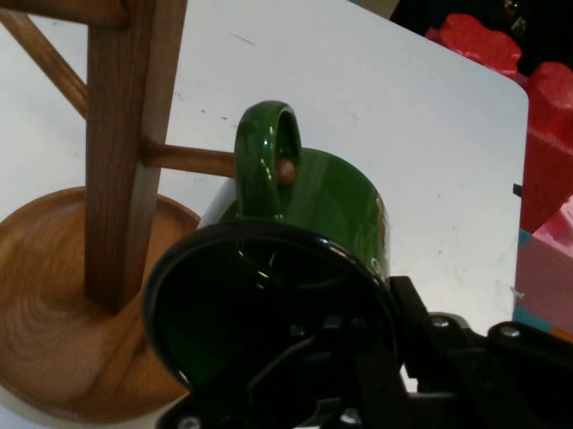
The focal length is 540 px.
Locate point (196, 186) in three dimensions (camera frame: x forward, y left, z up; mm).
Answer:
(408, 68, 21)

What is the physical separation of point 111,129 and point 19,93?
25.7cm

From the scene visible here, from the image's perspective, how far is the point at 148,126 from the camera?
0.204 metres

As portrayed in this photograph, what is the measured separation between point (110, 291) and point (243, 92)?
10.17 inches

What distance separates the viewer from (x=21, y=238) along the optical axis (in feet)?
1.062

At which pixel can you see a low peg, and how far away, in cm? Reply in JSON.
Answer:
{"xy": [188, 159], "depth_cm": 20.7}

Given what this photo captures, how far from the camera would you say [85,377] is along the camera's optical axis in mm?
288

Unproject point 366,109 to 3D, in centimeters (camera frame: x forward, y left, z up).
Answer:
(53.0, -7.8, 10.3)

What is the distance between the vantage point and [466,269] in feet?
1.415

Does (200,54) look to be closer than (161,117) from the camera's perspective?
No

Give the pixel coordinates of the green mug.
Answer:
(346, 209)

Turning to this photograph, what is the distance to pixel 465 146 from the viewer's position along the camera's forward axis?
1.764ft

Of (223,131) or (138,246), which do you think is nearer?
(138,246)

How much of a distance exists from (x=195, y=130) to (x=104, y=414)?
0.239 m

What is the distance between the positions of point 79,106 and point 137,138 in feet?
0.119

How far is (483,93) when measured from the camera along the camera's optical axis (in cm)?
61.1

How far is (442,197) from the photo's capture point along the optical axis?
47.9 cm

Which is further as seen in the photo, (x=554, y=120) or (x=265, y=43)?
(x=554, y=120)

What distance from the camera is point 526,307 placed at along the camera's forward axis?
102.8cm
